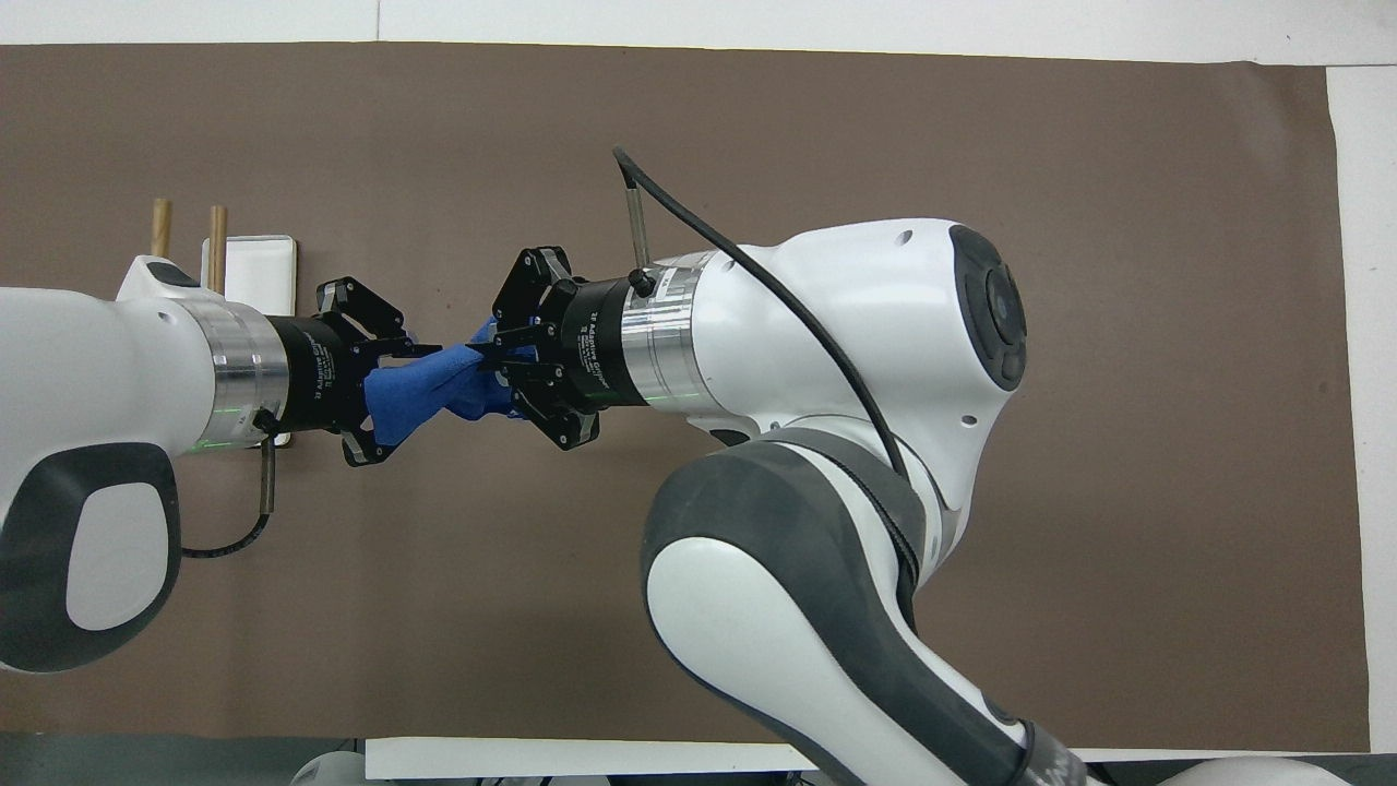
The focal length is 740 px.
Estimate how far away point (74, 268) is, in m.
0.870
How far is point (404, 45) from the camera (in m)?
0.883
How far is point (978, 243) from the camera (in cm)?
30.1
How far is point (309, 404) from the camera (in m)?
0.452
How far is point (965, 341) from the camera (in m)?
0.284
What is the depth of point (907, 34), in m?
0.889
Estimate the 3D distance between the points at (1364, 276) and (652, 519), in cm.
99.2
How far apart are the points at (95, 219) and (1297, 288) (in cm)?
140.9
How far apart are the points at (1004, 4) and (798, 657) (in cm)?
91.0
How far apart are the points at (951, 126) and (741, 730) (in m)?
0.735
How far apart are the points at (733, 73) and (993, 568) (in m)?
0.648
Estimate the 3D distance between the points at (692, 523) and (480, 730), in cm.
67.8
